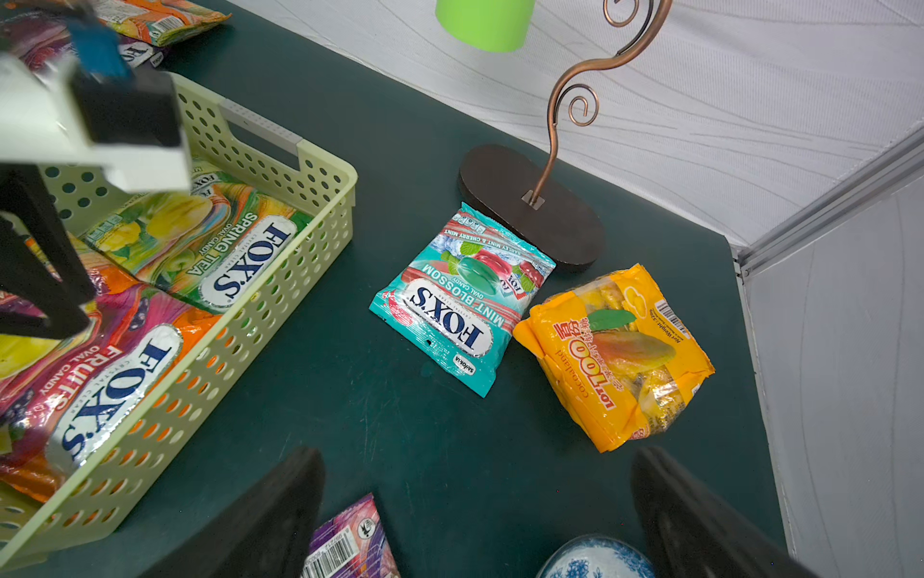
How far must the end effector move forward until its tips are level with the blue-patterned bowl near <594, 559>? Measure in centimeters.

6.5 centimeters from the fingertips.

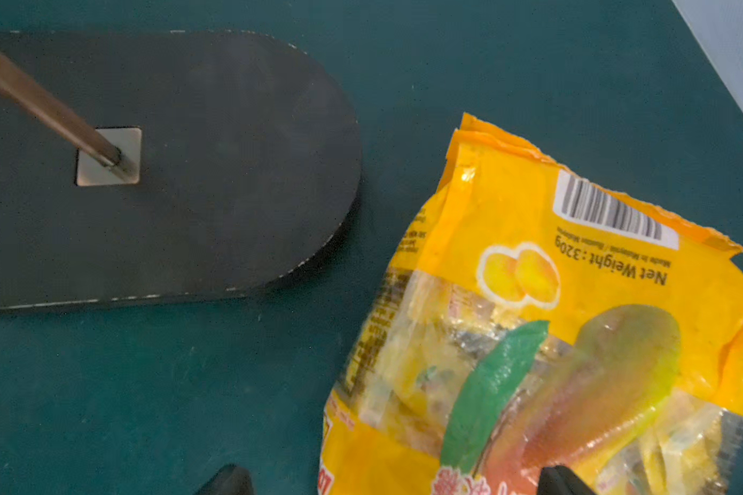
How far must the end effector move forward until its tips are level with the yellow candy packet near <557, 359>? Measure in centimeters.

4.1 centimeters from the fingertips.

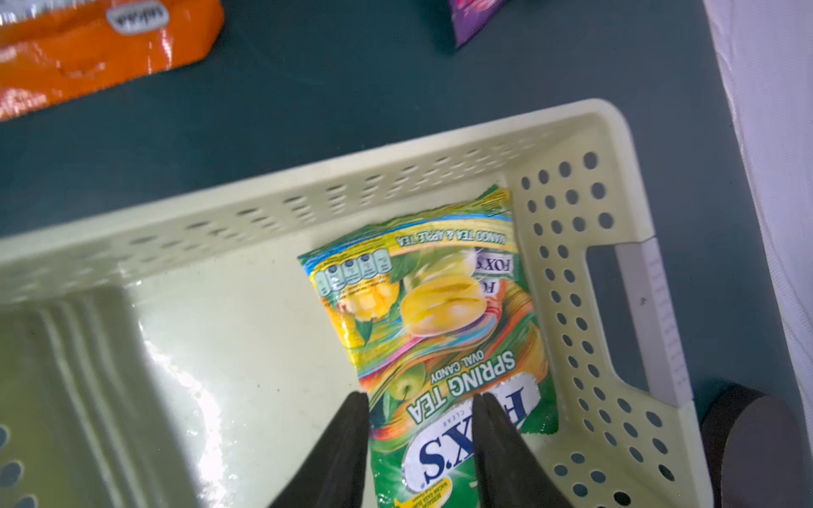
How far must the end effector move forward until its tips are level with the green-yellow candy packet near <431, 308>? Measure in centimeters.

7.1 centimeters from the fingertips.

